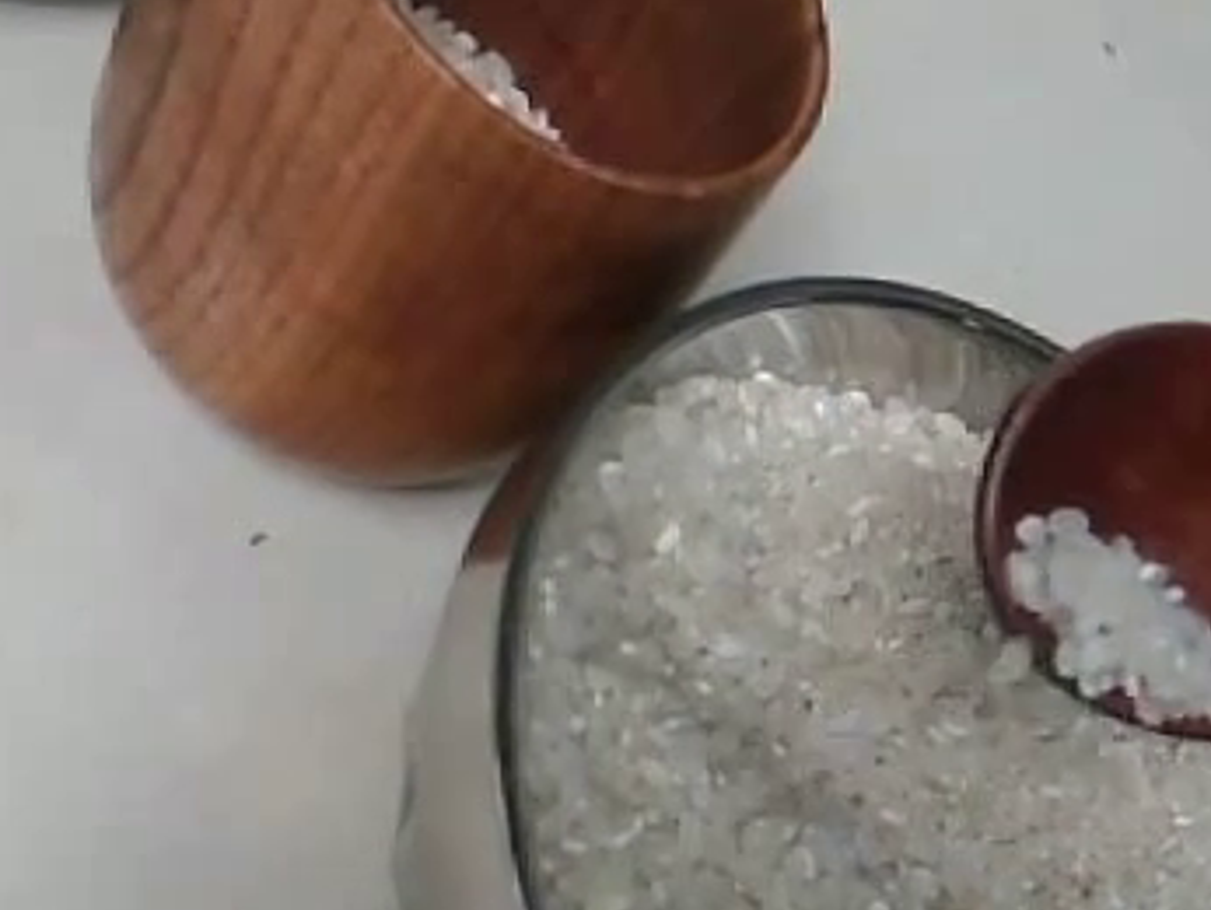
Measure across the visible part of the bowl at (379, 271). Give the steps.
Actual size: about 7.9 cm
Edges: (96, 206), (757, 206)
Size in the image = 757 - 96 = 661 px
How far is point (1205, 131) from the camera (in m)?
0.399
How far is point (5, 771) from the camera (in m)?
0.202
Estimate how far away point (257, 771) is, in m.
0.218
